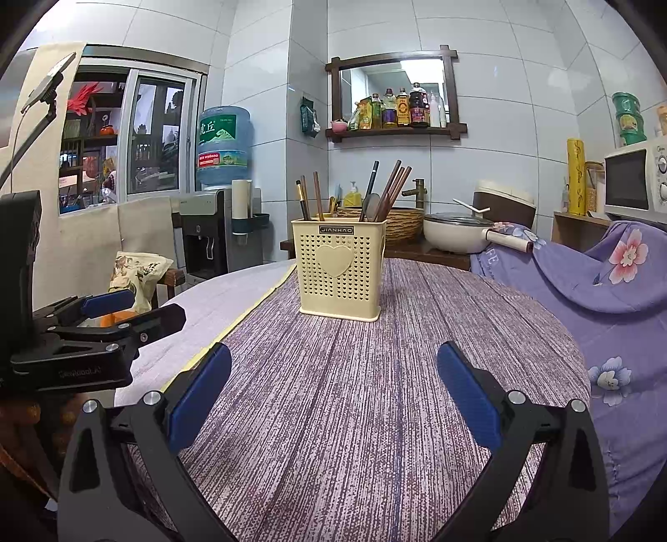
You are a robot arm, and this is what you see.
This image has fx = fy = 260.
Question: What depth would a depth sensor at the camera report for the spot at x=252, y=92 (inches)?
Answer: Close to 42.3in.

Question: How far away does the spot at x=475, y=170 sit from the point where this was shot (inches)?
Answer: About 42.3in.

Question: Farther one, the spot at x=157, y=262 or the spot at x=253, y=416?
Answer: The spot at x=157, y=262, it's more distant.

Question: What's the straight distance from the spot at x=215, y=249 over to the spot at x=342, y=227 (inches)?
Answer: About 34.1in apart.

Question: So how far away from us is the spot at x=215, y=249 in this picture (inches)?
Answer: The depth is 41.3in.

